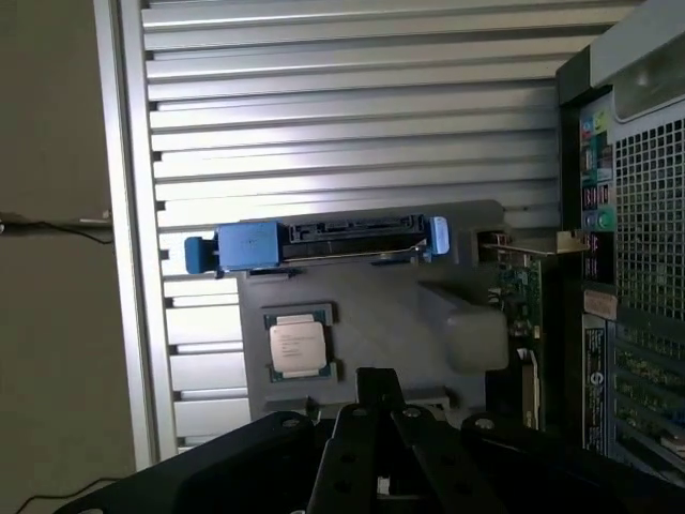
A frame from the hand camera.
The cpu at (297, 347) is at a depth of 31.8 cm.
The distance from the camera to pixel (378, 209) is 33.6 cm.
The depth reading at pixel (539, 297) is 25.5 cm.
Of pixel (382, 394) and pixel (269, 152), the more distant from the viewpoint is pixel (269, 152).
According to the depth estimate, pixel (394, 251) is 18.5 cm from the camera.
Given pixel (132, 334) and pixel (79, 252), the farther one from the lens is pixel (79, 252).
